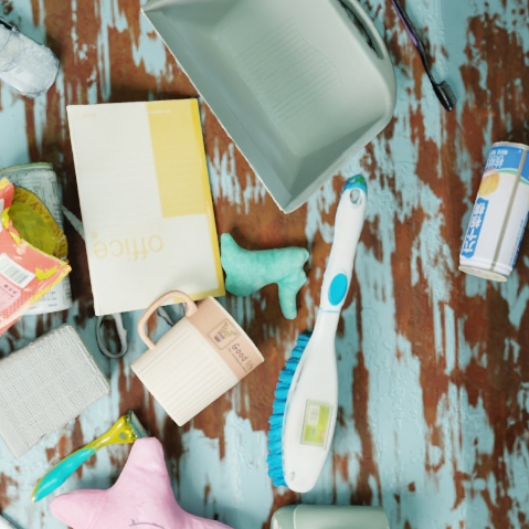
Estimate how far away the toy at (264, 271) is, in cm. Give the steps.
Edges: (220, 263), (307, 279)
Real size across the view ≈ 9.0 cm
Size in pixels = √((307 − 220)² + (279 − 263)²) = 88 px
Focal length ≈ 1010 px
Distance = focal length × real size ÷ size in pixels = 1010 × 9.0 ÷ 88 = 103.3 cm
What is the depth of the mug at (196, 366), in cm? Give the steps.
Edges: (149, 305), (223, 394)
Real size across the view ≈ 11.3 cm
Size in pixels = √((223 − 149)² + (394 − 305)²) = 116 px
Distance = focal length × real size ÷ size in pixels = 1010 × 11.3 ÷ 116 = 98.4 cm
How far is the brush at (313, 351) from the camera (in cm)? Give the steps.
Edges: (357, 175), (289, 490)
Real size across the view ≈ 31.5 cm
Size in pixels = √((357 − 289)² + (490 − 175)²) = 322 px
Distance = focal length × real size ÷ size in pixels = 1010 × 31.5 ÷ 322 = 98.8 cm
